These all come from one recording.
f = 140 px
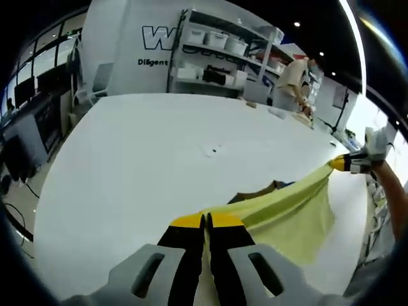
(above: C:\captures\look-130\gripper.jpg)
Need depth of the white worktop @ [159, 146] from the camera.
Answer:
about 33.8 centimetres
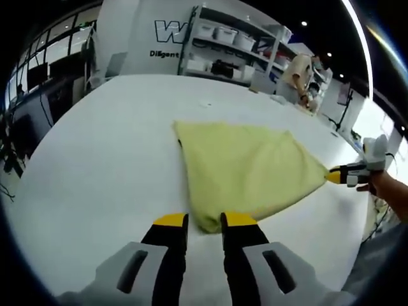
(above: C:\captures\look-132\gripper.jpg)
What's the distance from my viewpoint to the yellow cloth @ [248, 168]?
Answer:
about 20.7 centimetres
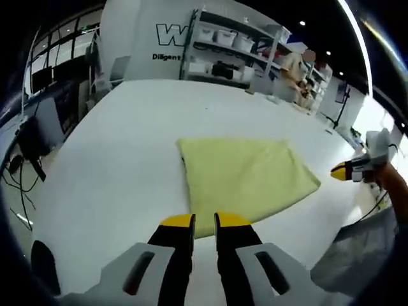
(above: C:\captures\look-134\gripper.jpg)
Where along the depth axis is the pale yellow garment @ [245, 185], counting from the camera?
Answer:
about 25.2 centimetres
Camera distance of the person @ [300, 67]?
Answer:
about 107.7 centimetres
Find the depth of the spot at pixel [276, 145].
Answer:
about 39.1 centimetres
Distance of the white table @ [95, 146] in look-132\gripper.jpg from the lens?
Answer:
about 17.5 centimetres
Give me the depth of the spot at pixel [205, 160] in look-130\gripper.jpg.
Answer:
about 33.2 centimetres
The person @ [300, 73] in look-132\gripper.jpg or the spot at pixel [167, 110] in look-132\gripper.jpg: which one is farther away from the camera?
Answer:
the person @ [300, 73] in look-132\gripper.jpg
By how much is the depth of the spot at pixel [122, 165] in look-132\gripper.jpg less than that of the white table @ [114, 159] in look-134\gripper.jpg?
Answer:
7.0 centimetres
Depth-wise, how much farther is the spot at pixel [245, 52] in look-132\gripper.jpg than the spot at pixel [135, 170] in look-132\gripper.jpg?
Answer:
about 148.7 centimetres
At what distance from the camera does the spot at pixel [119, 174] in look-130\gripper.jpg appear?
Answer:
about 23.7 centimetres
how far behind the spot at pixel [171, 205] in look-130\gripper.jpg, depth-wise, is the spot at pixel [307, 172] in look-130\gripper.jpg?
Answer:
about 16.6 centimetres
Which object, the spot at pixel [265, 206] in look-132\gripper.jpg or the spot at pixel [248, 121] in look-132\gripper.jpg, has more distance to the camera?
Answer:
the spot at pixel [248, 121] in look-132\gripper.jpg
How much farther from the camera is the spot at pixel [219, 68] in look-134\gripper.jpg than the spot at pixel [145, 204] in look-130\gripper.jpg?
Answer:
167.9 centimetres
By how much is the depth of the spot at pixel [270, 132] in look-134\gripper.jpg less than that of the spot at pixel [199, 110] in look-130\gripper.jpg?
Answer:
12.9 centimetres
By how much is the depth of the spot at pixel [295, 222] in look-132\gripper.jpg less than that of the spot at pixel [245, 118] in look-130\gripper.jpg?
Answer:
51.6 centimetres
